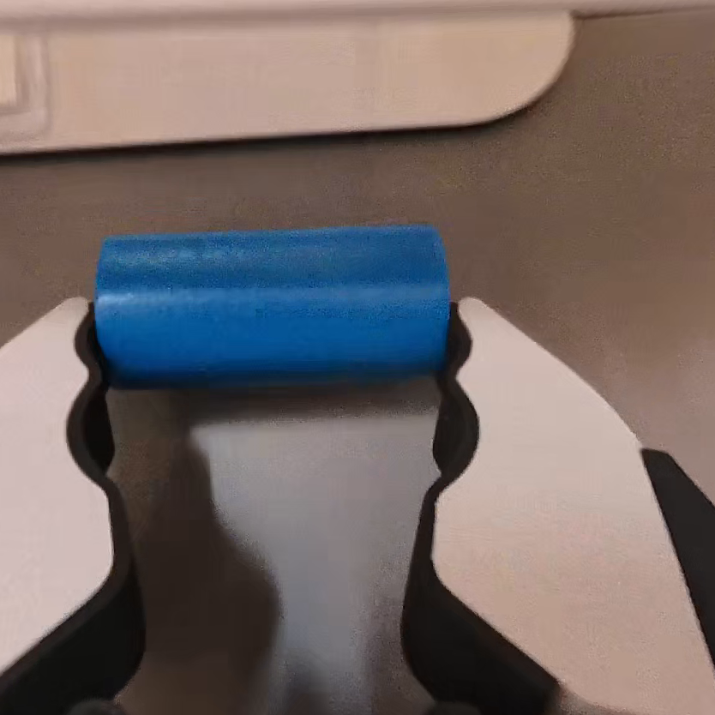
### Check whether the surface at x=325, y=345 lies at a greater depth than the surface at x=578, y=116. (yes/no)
No

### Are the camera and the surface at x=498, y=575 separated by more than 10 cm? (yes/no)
No

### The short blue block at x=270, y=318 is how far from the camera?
11.8 cm or so.

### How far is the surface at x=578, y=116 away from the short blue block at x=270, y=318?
I get 10.3 cm.

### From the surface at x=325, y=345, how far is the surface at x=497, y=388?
About 3.2 cm.

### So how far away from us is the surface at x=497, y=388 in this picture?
Somewhere near 10.4 cm.

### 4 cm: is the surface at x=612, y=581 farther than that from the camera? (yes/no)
Yes

